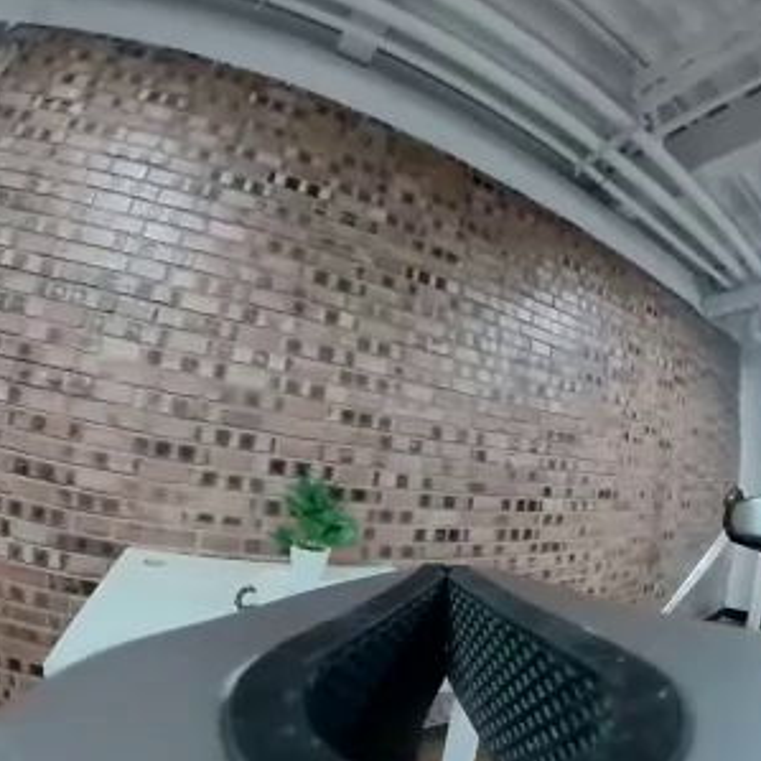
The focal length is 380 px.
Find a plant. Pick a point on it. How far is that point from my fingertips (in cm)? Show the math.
Where the fingertips would meet: pixel (462, 566), depth ≈ 11.0 cm
Plant: pixel (321, 525), depth ≈ 96.7 cm
Forward = object depth - fingertip depth = 96.7 - 11.0 = 85.7 cm
Right of the fingertips ≈ -31.1 cm
Down from the fingertips ≈ 30.7 cm
Distance = √(forward² + right² + down²) = √(85.7² + (-31.1)² + 30.7²) = 96.2 cm
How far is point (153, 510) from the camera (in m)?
0.885
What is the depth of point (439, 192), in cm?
143.1
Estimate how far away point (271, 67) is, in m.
1.110
